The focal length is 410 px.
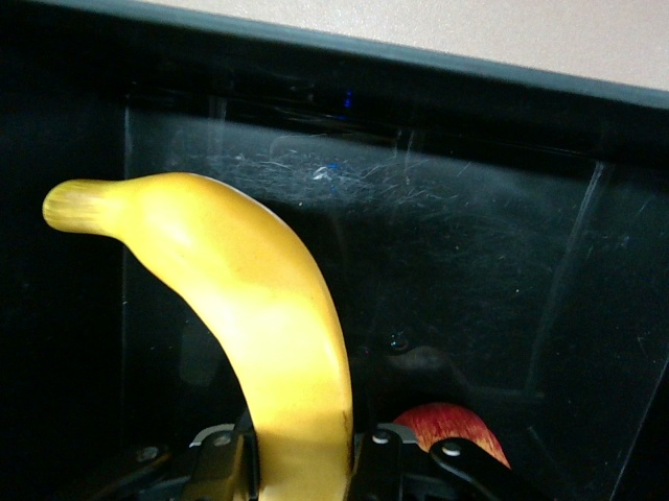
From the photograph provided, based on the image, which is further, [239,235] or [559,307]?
[559,307]

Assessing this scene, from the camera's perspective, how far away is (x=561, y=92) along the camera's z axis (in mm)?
95

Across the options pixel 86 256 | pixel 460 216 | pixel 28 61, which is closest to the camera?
pixel 28 61

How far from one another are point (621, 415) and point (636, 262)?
9.3 centimetres

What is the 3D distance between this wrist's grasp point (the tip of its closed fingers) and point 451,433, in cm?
7.3

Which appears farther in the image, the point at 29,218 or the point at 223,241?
the point at 29,218

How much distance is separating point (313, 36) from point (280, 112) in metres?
0.101

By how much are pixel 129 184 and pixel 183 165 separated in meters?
0.077

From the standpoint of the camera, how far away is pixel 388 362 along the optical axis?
225 millimetres

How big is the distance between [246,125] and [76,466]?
0.604 ft

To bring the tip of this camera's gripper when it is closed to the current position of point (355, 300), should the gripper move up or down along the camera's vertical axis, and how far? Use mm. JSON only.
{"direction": "up", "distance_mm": 38}

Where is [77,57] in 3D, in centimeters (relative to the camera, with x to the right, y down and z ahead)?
(-9.3, -7.1, 14.4)

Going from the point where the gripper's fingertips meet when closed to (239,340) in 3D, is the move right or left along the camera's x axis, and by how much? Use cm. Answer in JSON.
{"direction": "left", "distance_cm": 1.8}

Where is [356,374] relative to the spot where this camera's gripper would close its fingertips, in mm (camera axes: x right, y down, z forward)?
(21, 5, 62)

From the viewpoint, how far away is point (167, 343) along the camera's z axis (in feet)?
0.729

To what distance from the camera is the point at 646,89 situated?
0.306 ft

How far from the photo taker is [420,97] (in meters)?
0.128

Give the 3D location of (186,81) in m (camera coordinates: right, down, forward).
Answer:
(-0.063, -0.072, 0.167)

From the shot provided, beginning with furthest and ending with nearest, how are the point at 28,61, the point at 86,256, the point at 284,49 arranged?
the point at 86,256 → the point at 28,61 → the point at 284,49

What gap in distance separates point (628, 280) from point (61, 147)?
0.889ft

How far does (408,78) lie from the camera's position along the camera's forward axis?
108 mm

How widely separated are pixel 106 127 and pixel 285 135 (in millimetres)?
80

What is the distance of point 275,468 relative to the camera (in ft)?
0.399

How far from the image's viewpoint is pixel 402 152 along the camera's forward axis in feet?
0.637

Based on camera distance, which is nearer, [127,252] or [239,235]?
[239,235]

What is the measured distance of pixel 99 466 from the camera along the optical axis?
0.345 ft

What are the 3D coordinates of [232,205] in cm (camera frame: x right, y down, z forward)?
(-3.1, -1.5, 12.1)
